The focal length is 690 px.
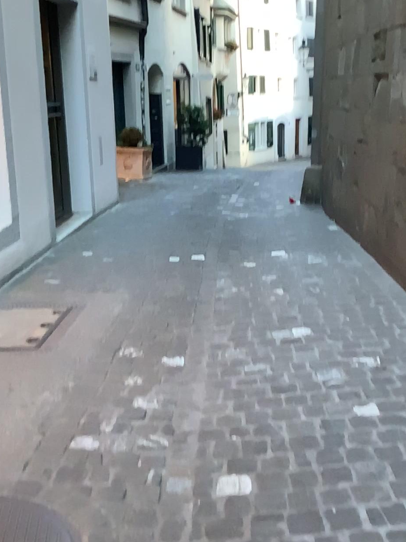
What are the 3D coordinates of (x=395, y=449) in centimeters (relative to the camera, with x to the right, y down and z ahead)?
(65, 60, 237)

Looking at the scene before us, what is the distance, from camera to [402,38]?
4298 mm

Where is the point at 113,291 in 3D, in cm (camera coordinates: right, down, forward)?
(-57, 13, 446)

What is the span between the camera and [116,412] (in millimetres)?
2785

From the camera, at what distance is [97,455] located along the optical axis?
2466mm

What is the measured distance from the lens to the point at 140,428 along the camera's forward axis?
2645 millimetres

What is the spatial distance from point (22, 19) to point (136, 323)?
2.41m

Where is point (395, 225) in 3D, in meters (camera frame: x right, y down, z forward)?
(1.23, -0.29, 4.39)

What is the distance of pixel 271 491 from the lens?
219cm

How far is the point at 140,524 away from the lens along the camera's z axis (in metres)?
2.08

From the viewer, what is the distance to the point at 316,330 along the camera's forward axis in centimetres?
364

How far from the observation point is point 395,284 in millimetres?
4370

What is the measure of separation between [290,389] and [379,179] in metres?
2.38

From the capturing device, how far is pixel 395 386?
9.39ft
